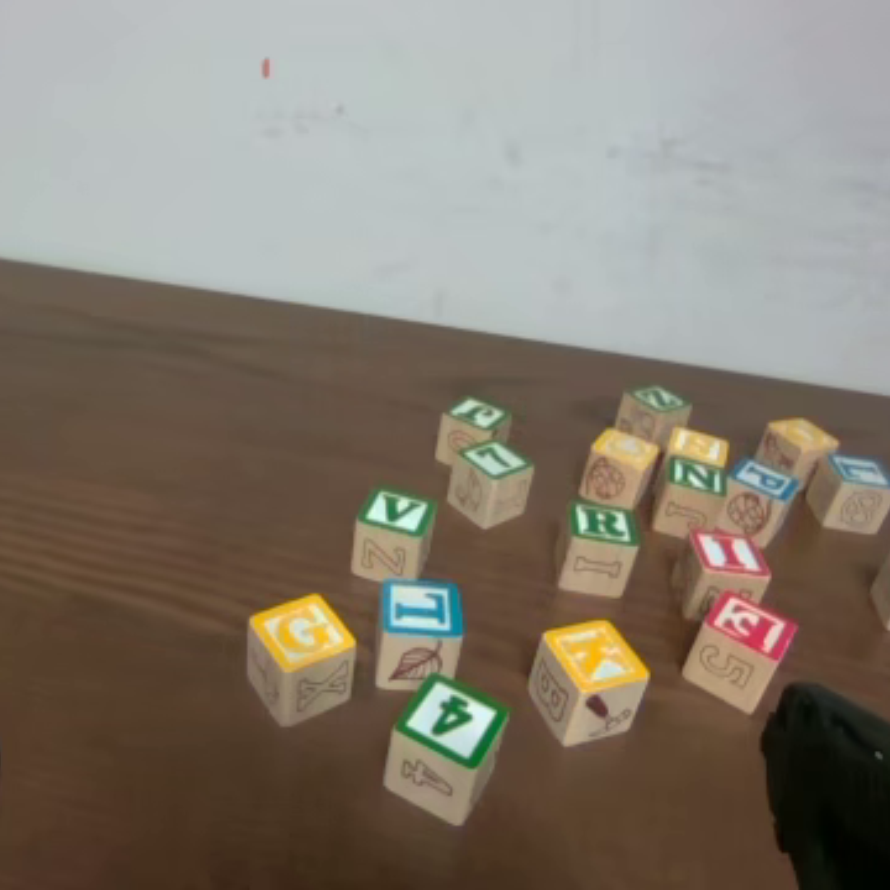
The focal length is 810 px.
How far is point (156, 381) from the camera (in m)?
0.503
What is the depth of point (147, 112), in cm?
58.2
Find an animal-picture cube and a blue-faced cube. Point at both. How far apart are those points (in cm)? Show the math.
Animal-picture cube: pixel (300, 639), depth ≈ 28.7 cm
Blue-faced cube: pixel (854, 490), depth ≈ 41.9 cm
Offset across the image ≈ 28.2 cm
Depth offset = 41.9 - 28.7 = 13.2 cm
Distance = √(offset across the image² + depth offset²) = √(28.2² + 13.2²) = 31.1 cm
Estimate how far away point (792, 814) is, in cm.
9.0
